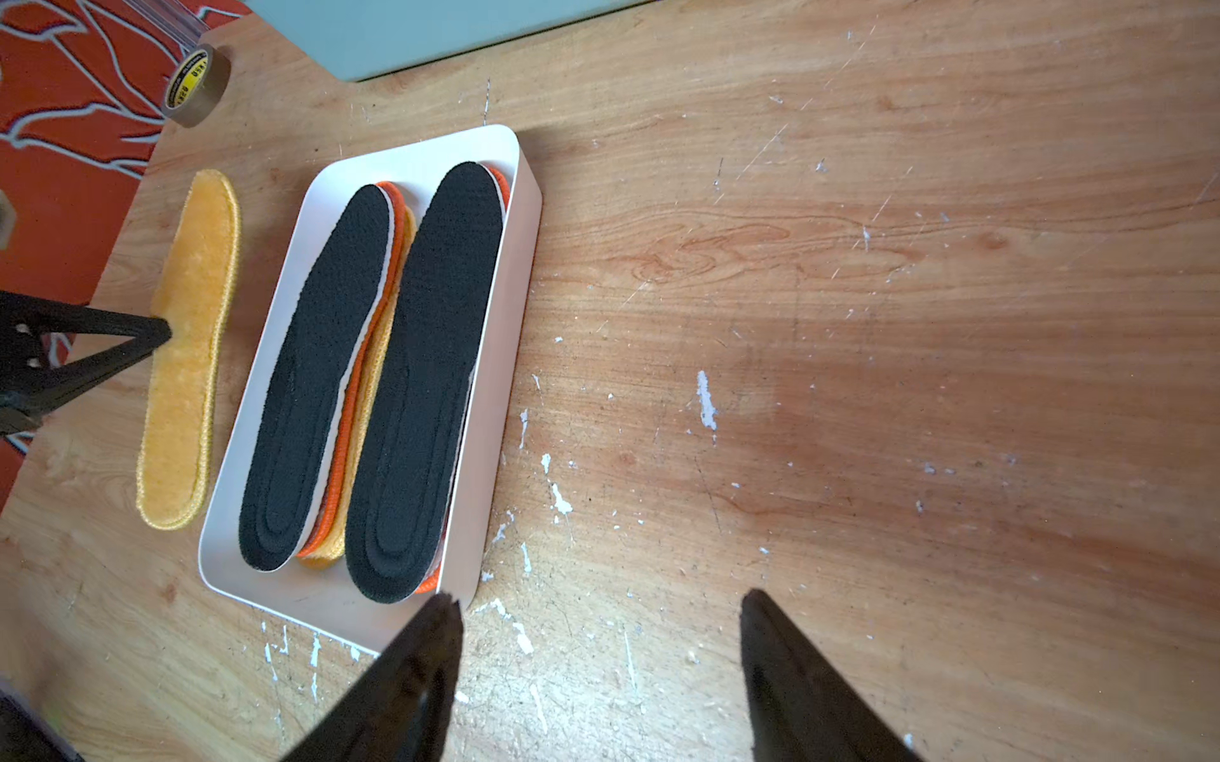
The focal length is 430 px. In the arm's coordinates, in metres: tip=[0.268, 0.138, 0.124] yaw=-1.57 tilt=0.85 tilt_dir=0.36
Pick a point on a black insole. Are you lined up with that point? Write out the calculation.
Black insole: pixel (413, 437)
Where the gripper would land if it went straight down: (690, 567)
Error right in the image ≈ -0.146 m
Error up in the image ≈ 0.059 m
Image right, in the arm's axes = (cos(yaw), sin(yaw)) = (cos(-1.57), sin(-1.57)) = (0.001, -1.000)
Image up, in the arm's axes = (-sin(yaw), cos(yaw)) = (1.000, 0.001)
Move = error right · image right + error up · image up = -0.146 · (0.001, -1.000) + 0.059 · (1.000, 0.001) = (0.059, 0.146) m
New position = tip + move = (0.268, 0.138) + (0.059, 0.146) = (0.327, 0.284) m
Length of the move = √(0.059² + 0.146²) = 0.157 m
Lined up (within 0.02 m)? 0.157 ≥ 0.02, so no
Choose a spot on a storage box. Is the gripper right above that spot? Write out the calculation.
Storage box: pixel (311, 596)
Where the gripper would land if it went straight down: (690, 567)
Error right in the image ≈ -0.213 m
Error up in the image ≈ -0.022 m
Image right, in the arm's axes = (cos(yaw), sin(yaw)) = (cos(-1.57), sin(-1.57)) = (0.001, -1.000)
Image up, in the arm's axes = (-sin(yaw), cos(yaw)) = (1.000, 0.001)
Move = error right · image right + error up · image up = -0.213 · (0.001, -1.000) + (-0.022) · (1.000, 0.001) = (-0.022, 0.213) m
New position = tip + move = (0.268, 0.138) + (-0.022, 0.213) = (0.246, 0.351) m
Length of the move = √((-0.022)² + 0.213²) = 0.214 m
Lined up (within 0.02 m)? 0.214 ≥ 0.02, so no
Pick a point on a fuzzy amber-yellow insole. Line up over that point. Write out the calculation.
Fuzzy amber-yellow insole: pixel (192, 294)
Where the gripper would land if it went straight down: (690, 567)
Error right in the image ≈ -0.339 m
Error up in the image ≈ 0.161 m
Image right, in the arm's axes = (cos(yaw), sin(yaw)) = (cos(-1.57), sin(-1.57)) = (0.001, -1.000)
Image up, in the arm's axes = (-sin(yaw), cos(yaw)) = (1.000, 0.001)
Move = error right · image right + error up · image up = -0.339 · (0.001, -1.000) + 0.161 · (1.000, 0.001) = (0.161, 0.339) m
New position = tip + move = (0.268, 0.138) + (0.161, 0.339) = (0.429, 0.477) m
Length of the move = √(0.161² + 0.339²) = 0.375 m
Already lined up (within 0.02 m)? 0.375 ≥ 0.02, so no
